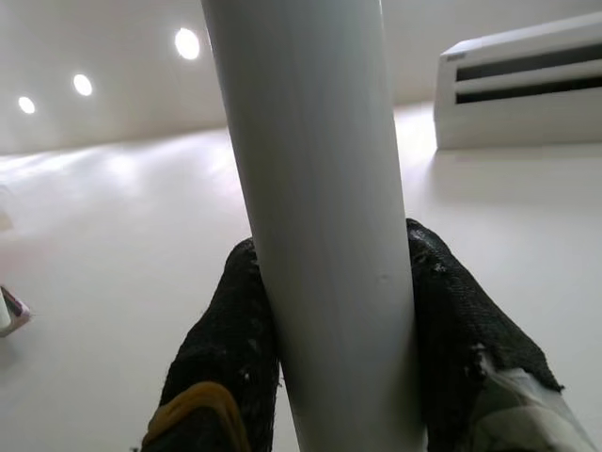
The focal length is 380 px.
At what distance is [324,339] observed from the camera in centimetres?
6.6

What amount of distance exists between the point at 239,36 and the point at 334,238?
0.034 metres

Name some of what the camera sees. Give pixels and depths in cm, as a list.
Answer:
- loose white leg (321,188): 5.9 cm

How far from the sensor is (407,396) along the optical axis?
0.223ft

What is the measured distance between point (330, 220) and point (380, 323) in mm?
20

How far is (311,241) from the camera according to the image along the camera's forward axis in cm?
6.2

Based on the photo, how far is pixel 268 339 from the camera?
6.5 cm

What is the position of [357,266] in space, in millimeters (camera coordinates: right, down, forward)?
(9, 7, 63)

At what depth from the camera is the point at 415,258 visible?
0.075m

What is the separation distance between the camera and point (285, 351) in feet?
0.233

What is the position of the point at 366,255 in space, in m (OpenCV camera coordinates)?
(0.011, 0.006, 0.063)

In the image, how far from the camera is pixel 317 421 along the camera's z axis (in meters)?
0.072

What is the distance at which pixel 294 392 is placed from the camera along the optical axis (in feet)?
0.242

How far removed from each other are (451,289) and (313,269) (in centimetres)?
2.4

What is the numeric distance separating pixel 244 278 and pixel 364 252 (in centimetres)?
2.4
